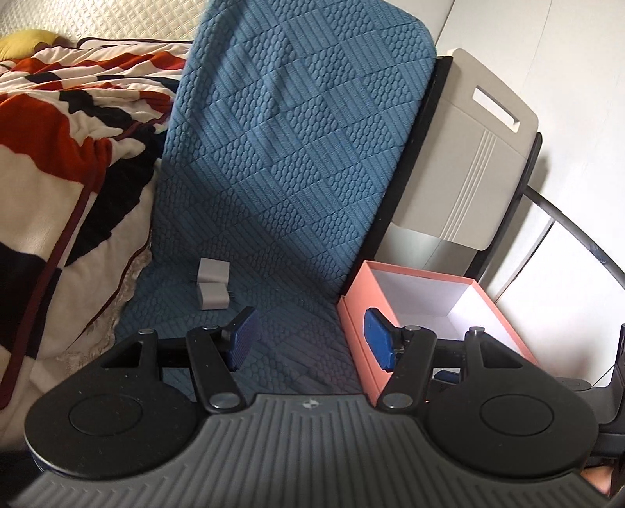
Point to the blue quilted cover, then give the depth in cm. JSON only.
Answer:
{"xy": [281, 164], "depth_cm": 42.9}

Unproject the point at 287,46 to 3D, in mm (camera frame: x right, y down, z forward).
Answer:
(-35, -282, 343)

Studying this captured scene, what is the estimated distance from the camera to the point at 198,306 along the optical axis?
1.408ft

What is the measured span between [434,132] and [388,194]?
0.13 metres

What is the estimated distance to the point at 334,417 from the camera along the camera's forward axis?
0.06 meters

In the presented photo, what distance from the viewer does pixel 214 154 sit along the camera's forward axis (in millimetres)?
405

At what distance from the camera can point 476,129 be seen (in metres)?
0.44

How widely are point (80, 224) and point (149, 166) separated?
20.0 cm

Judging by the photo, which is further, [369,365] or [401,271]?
[401,271]

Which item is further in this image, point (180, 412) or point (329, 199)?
point (329, 199)

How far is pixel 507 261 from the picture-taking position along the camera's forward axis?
0.66 metres

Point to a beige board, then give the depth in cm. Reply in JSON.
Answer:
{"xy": [469, 156], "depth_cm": 46.8}

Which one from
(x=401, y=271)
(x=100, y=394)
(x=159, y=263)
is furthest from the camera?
(x=401, y=271)

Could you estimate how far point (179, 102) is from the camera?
0.35 metres

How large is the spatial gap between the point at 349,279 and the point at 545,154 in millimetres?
652

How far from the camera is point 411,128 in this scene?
16.43 inches

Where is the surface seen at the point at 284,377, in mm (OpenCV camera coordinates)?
(-38, 182, 379)

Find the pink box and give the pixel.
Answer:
(361, 313)

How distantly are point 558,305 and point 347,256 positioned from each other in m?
0.53

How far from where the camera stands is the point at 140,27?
849 millimetres
